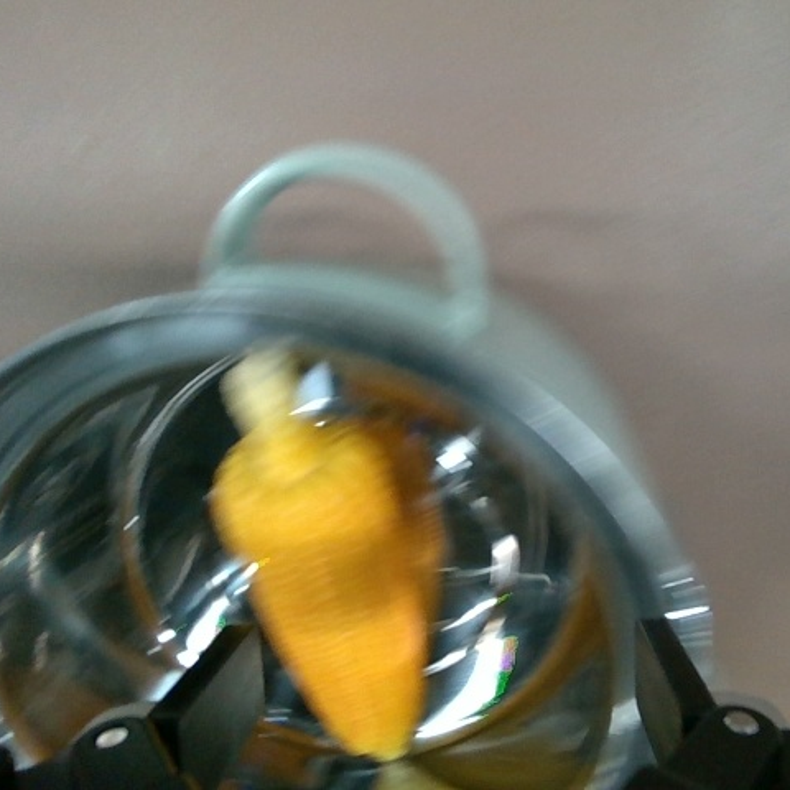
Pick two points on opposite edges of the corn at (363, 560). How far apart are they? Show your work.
True span ≈ 6.9 cm
Edges: (225, 542), (440, 570)
Apparent span = sqrt((440 - 225)^2 + (570 - 542)^2) = 217 px
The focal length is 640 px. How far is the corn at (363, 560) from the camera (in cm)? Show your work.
Distance from the camera = focal length * true span / apparent span = 640 * 6.9 / 217 = 20.4 cm
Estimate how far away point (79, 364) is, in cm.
17.5
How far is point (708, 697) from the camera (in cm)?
11.5
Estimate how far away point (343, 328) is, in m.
0.17
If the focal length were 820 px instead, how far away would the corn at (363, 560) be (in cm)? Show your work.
Distance from the camera = focal length * true span / apparent span = 820 * 6.9 / 217 = 26.1 cm
